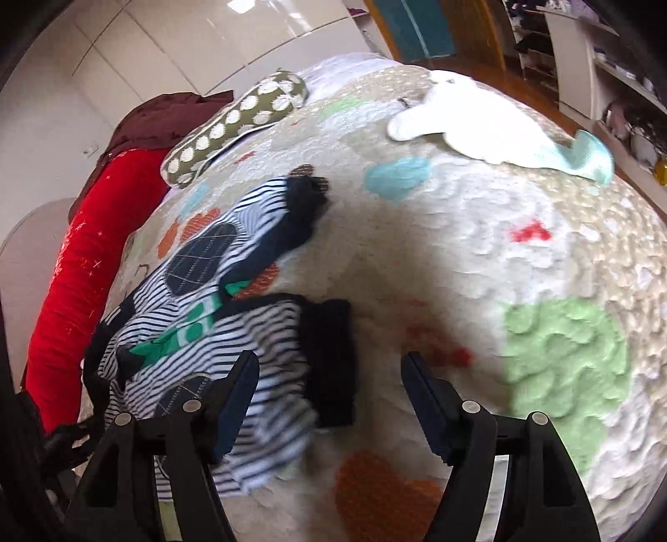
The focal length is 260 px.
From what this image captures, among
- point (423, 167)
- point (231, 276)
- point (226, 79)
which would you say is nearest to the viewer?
point (423, 167)

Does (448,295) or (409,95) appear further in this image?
(409,95)

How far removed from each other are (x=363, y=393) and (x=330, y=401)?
0.054ft

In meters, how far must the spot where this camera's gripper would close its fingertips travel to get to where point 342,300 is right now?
0.034

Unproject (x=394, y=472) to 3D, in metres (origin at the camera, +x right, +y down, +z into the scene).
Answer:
(0.029, 0.082, 0.089)

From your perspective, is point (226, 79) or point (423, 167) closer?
point (423, 167)

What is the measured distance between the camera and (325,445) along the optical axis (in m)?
0.109

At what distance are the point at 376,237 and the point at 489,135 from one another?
108mm

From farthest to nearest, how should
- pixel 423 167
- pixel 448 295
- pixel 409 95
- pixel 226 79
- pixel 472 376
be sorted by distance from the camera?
pixel 226 79 > pixel 409 95 > pixel 423 167 > pixel 448 295 > pixel 472 376

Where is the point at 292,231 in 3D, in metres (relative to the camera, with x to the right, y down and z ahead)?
(-0.027, -0.042, 0.189)

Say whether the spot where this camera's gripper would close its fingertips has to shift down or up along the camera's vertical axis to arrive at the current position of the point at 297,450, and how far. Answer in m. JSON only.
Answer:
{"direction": "down", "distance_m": 0.047}

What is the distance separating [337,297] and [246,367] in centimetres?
7.1

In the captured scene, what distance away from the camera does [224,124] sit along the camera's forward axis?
438mm

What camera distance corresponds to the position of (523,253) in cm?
10.6

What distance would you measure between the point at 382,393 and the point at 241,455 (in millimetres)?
82

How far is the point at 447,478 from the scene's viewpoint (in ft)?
0.252

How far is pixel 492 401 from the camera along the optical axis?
3.37 inches

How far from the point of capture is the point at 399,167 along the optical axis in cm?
17.9

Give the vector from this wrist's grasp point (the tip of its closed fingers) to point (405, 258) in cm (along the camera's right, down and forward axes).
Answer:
(4.2, -5.2, 1.0)

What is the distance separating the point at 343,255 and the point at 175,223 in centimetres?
39.0

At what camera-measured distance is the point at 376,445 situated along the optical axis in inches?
3.91

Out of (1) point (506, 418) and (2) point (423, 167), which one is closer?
(1) point (506, 418)

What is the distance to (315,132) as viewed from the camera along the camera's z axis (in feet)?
0.998

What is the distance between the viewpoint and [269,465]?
0.355 feet

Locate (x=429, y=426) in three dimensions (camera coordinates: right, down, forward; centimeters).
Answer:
(3.5, 4.8, 7.4)

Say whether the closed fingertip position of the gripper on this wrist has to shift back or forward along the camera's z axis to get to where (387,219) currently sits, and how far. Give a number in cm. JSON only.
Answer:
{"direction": "forward", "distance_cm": 3.1}
